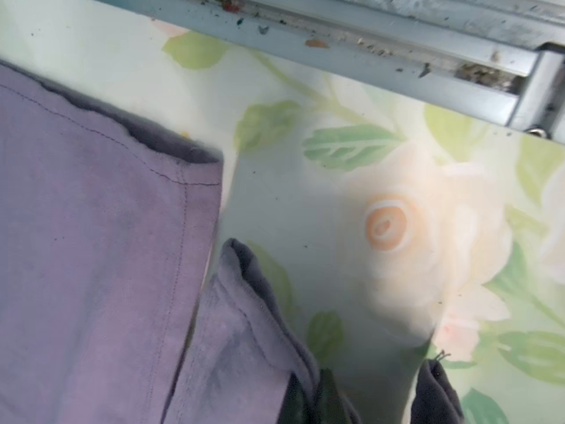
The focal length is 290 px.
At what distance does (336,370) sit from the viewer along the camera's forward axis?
0.594 ft

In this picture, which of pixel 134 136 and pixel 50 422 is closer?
pixel 134 136

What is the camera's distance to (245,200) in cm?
17.9

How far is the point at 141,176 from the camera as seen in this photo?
0.654ft

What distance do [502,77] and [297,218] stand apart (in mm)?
124

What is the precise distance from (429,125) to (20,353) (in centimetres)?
39.6

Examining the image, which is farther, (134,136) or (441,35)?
(134,136)

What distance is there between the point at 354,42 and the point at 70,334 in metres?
0.308

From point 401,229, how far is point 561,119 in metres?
0.089

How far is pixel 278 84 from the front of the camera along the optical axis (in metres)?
0.157

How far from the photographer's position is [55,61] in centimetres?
20.8

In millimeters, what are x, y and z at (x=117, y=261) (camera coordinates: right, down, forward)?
(-119, 34, 225)

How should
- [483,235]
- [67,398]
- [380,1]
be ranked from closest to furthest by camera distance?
[483,235], [380,1], [67,398]

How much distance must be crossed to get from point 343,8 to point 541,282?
0.533ft

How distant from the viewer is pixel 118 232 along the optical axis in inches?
8.61

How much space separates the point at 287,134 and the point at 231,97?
3.8 centimetres

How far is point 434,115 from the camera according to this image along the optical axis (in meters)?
0.134

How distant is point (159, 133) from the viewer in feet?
0.618

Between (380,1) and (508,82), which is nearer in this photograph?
(508,82)

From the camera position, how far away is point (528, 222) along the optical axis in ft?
0.422

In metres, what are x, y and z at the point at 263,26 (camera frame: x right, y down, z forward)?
(-0.010, -0.101, 0.172)

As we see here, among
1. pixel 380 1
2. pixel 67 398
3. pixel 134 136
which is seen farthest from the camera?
pixel 67 398

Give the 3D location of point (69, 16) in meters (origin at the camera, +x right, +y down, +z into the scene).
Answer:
(-0.133, -0.114, 0.196)
